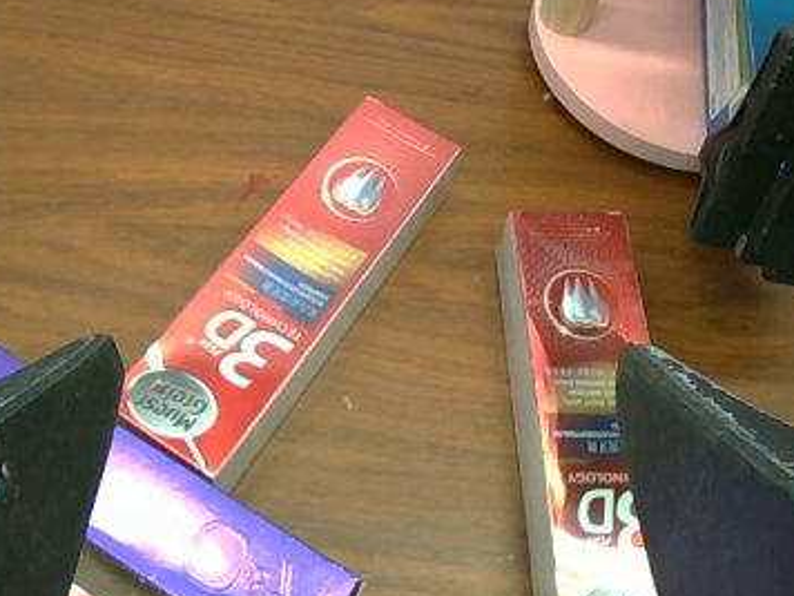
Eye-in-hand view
If you guide a person sharing the camera's view toward the purple carton at (184,536) by clock directions, with 12 straight ahead, is it closer to 3 o'clock or 9 o'clock? Answer: 9 o'clock
To centre the red carton at (228,369) by trimming the frame, which side should I trim, left or right? Answer: right
From the middle of the image, which direction, right or left, should a sideways sweep go so that it reaches the border having never met the red carton at (228,369)? Answer: right
